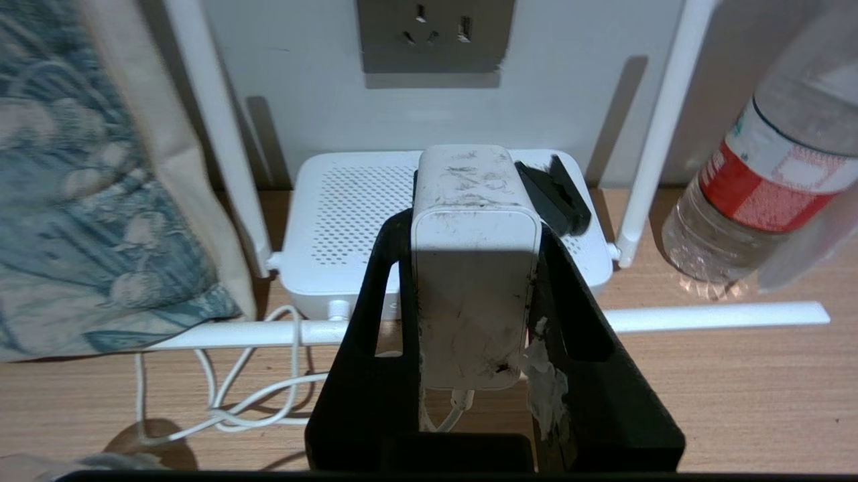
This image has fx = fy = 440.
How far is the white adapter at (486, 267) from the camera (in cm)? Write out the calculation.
Real span ≈ 3.1 cm
Opposite edges: (412, 267), (535, 267)
Span in pixels = 535 − 412 = 123 px
Distance = focal length × real span ÷ span in pixels = 440 × 3.1 ÷ 123 = 11.1 cm
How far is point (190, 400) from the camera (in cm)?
26.1
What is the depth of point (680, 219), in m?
0.29
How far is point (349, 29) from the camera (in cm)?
28.1
